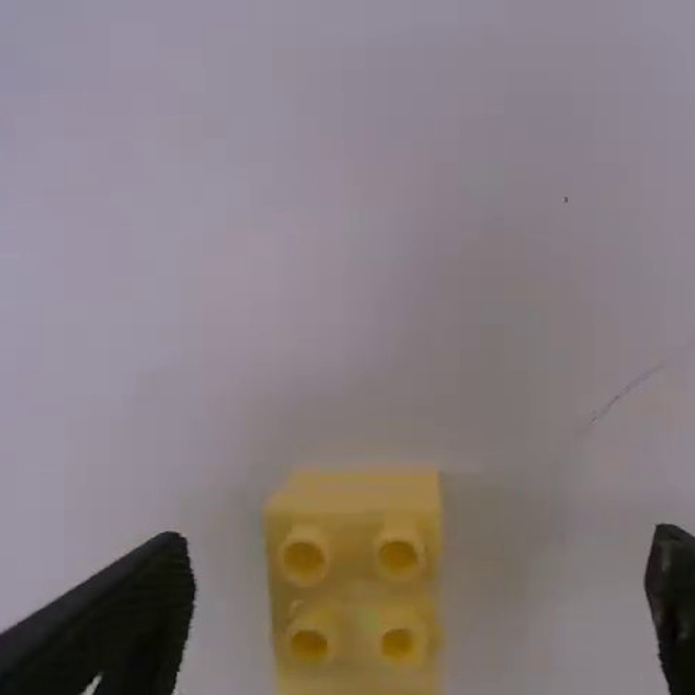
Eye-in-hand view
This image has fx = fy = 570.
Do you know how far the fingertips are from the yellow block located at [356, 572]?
That's about 1.0 centimeters.
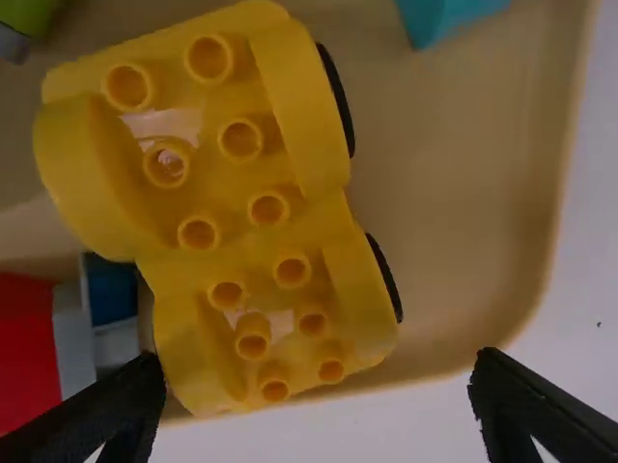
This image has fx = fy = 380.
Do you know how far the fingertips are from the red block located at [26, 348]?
That's about 7.3 centimeters.
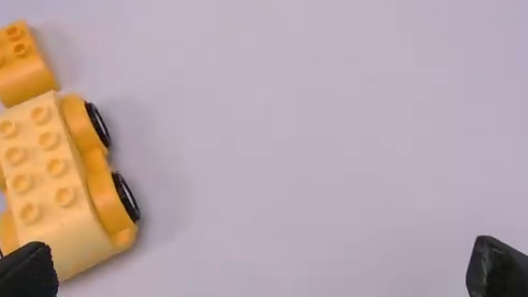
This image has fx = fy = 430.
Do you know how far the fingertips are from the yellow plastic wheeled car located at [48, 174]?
That's about 14.1 centimeters.
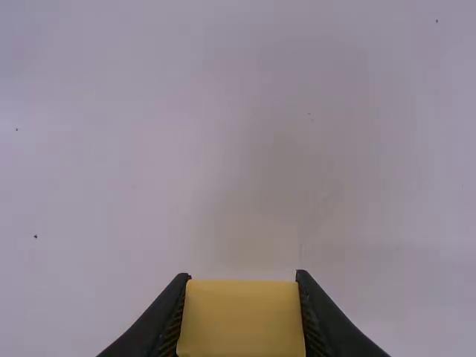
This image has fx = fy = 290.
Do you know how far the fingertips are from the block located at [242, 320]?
That's about 1.9 centimeters.
